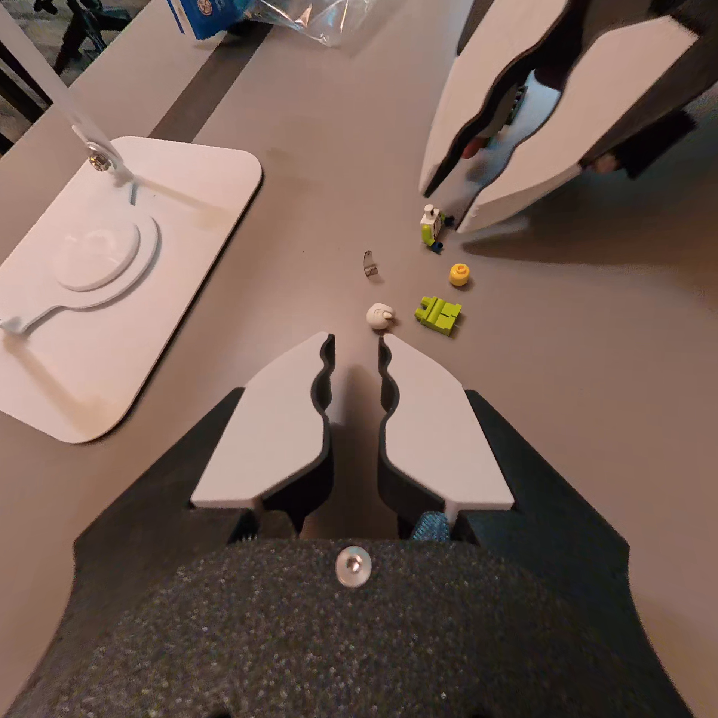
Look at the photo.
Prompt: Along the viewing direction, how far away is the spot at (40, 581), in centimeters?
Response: roughly 14.9 centimeters

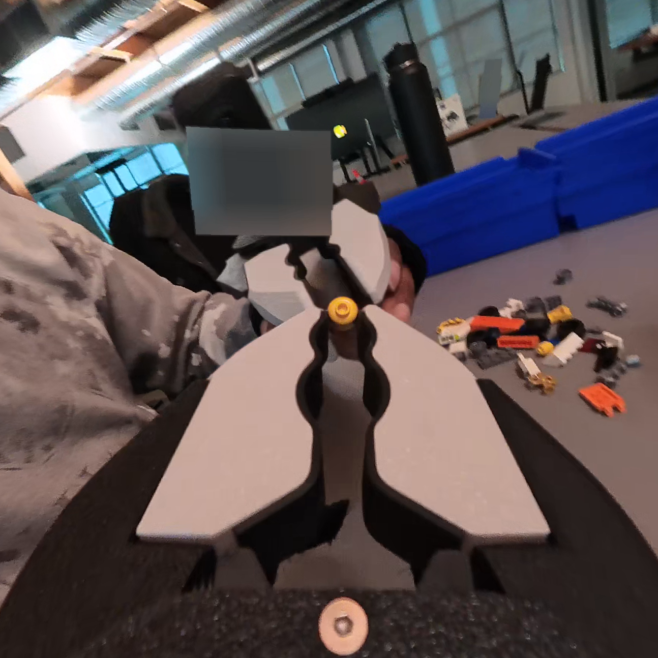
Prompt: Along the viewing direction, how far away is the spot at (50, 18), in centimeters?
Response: roughly 344.1 centimeters

